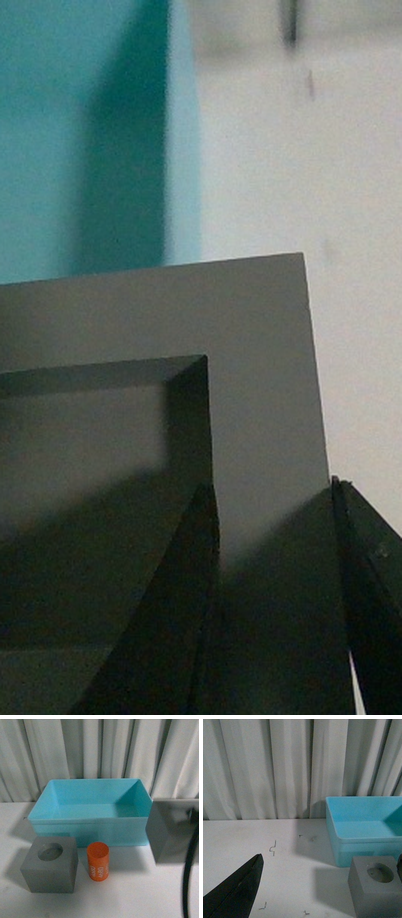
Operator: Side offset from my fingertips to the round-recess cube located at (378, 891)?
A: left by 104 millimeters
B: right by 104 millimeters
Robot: B
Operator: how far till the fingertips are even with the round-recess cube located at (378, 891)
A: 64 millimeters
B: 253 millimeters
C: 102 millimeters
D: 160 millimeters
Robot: C
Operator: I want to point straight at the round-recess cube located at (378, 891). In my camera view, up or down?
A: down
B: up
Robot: A
